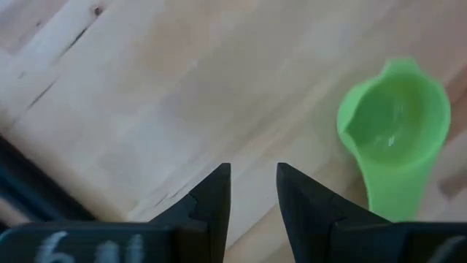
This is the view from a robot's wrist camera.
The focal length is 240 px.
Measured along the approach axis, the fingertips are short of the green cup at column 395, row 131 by 3 in.
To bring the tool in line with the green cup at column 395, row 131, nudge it right.
